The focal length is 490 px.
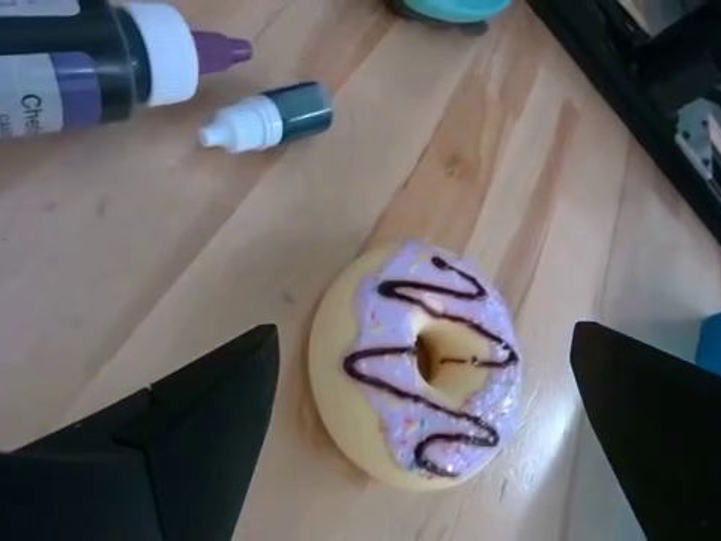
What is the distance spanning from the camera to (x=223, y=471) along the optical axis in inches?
3.13

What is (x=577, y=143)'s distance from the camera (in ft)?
1.008

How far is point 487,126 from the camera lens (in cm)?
25.6

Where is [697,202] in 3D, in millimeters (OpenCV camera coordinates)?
(277, -56, 380)

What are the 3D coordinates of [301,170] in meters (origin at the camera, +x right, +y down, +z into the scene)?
(-0.022, -0.037, 0.182)

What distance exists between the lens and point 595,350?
0.094 metres

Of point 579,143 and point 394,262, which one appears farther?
point 579,143

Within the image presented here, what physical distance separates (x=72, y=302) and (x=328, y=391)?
0.234 ft

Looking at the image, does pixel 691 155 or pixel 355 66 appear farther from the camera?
pixel 691 155

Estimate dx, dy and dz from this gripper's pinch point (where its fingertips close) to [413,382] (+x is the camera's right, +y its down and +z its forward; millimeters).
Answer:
(-2, 16, 37)

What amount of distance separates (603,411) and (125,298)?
0.400 ft

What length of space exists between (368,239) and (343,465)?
8.2cm

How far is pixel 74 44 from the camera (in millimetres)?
118

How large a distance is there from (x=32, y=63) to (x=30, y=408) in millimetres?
79

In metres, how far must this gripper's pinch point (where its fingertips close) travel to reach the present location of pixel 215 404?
0.051

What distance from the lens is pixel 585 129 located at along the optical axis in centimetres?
32.0

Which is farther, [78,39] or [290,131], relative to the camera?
[290,131]

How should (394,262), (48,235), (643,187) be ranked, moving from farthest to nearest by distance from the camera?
(643,187), (394,262), (48,235)

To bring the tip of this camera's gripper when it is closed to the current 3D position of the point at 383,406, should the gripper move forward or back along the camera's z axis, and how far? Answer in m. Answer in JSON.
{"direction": "forward", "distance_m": 0.031}

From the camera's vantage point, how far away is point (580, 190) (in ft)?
0.959

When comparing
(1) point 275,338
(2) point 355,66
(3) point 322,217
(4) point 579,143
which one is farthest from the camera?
(4) point 579,143

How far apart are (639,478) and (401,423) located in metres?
0.070

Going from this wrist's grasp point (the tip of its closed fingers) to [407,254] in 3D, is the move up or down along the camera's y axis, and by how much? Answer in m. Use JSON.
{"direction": "up", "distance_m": 0.023}

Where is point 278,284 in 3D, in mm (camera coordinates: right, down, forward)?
(-27, 5, 164)

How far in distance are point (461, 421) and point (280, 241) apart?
0.276ft

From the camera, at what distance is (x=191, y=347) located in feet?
0.470

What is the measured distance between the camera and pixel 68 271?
0.132 m
